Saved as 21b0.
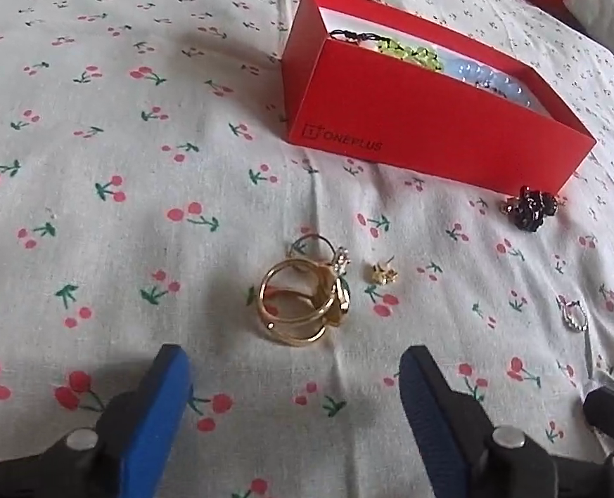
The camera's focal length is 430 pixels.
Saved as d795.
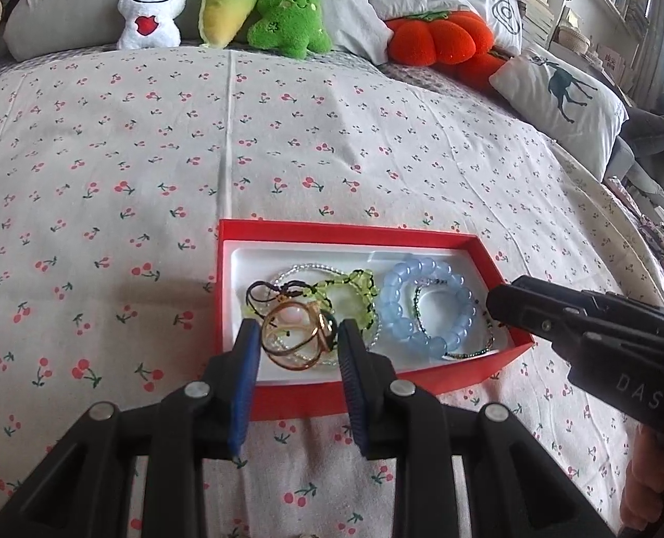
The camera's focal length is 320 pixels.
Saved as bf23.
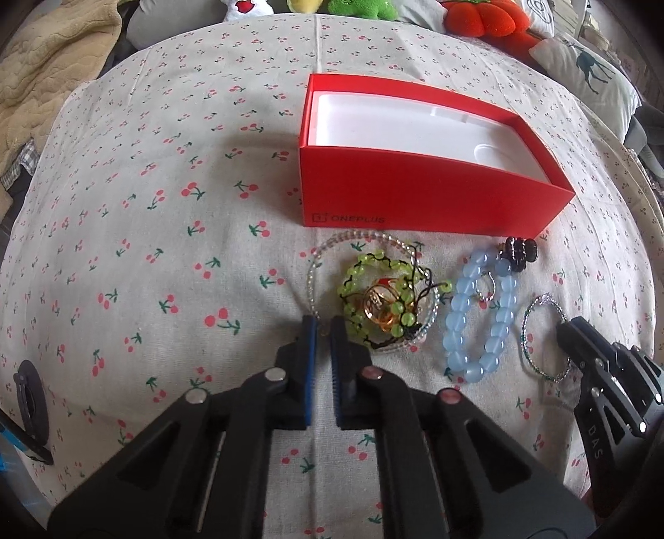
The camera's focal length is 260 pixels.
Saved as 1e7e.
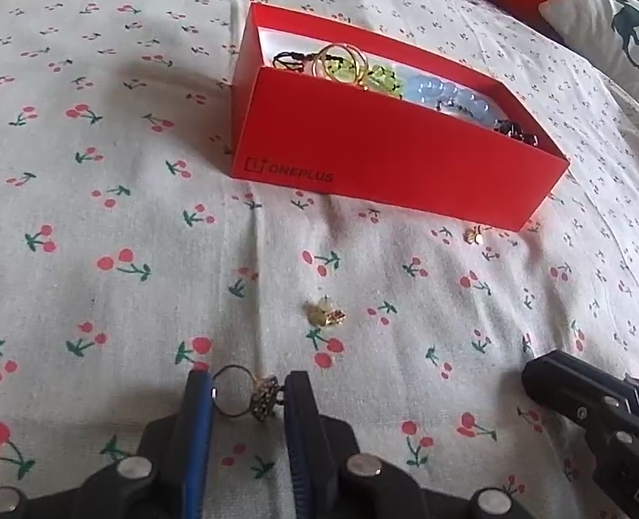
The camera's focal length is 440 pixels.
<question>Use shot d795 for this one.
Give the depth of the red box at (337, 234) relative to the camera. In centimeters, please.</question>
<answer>~18.4 cm</answer>
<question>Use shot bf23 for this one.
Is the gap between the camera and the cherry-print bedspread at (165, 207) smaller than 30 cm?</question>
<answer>Yes</answer>
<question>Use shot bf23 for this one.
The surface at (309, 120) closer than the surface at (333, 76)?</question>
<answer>Yes</answer>
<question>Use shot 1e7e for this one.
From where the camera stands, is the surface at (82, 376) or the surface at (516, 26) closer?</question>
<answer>The surface at (82, 376)</answer>
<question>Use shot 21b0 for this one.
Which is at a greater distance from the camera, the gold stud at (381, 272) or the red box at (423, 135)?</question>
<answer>The red box</answer>
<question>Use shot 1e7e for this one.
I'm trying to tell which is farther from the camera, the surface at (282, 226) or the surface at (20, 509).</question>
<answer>The surface at (282, 226)</answer>
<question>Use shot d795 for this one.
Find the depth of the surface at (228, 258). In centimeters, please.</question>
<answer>~15.9 cm</answer>
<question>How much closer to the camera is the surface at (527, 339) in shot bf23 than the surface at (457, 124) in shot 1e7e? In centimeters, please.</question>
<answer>7.1 cm</answer>
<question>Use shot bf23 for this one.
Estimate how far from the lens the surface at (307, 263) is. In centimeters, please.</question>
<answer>~13.3 cm</answer>
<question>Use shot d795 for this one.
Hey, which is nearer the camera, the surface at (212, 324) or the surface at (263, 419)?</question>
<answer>The surface at (263, 419)</answer>
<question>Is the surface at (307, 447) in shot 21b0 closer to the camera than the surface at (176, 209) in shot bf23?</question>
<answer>Yes</answer>
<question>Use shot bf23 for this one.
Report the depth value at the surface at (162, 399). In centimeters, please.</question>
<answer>~9.7 cm</answer>
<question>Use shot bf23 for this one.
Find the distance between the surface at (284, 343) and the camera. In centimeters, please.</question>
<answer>~11.4 cm</answer>
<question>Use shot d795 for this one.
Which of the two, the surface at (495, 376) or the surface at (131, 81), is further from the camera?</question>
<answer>The surface at (131, 81)</answer>
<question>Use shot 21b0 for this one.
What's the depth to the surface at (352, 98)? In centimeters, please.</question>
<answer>~18.5 cm</answer>
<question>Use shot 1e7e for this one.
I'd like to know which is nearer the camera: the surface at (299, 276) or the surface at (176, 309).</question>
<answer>The surface at (176, 309)</answer>
